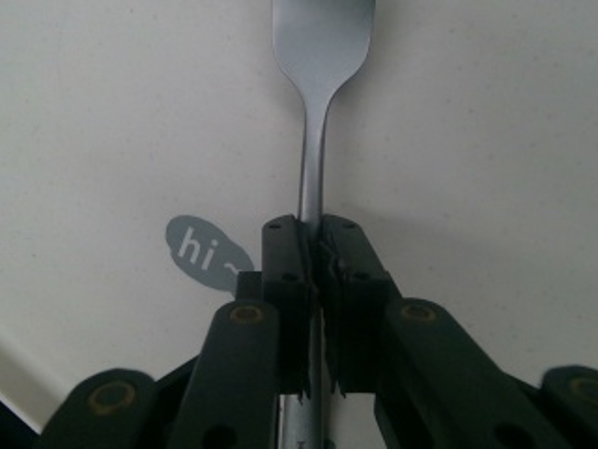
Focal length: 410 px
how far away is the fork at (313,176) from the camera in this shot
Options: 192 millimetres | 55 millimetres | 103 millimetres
103 millimetres
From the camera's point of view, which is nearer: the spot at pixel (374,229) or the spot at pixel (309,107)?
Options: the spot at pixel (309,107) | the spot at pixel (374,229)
the spot at pixel (309,107)
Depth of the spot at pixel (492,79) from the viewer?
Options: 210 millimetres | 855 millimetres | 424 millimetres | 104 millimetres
104 millimetres
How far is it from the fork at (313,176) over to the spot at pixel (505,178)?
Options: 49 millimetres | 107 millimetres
49 millimetres
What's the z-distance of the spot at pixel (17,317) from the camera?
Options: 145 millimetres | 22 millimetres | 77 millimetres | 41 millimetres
145 millimetres
